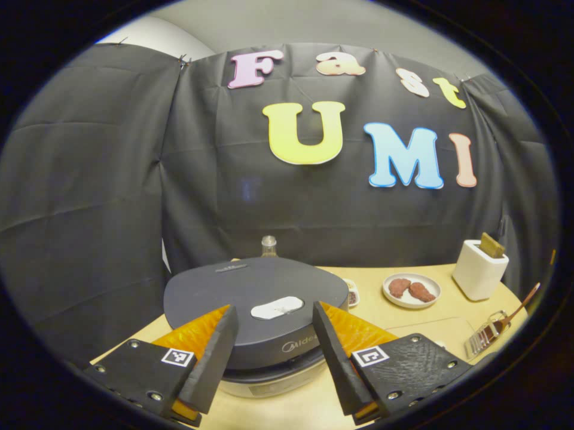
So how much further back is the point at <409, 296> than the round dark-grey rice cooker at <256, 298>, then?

24.7 cm.

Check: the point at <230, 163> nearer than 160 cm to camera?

Yes.

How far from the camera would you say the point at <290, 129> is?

70.1 cm.

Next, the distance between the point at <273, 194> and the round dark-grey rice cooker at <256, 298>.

59.5 cm.

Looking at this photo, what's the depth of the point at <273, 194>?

75.1 cm.

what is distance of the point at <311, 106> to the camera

68.8 cm.

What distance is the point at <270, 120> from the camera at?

70.6 cm.

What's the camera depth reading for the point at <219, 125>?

73.9 cm.

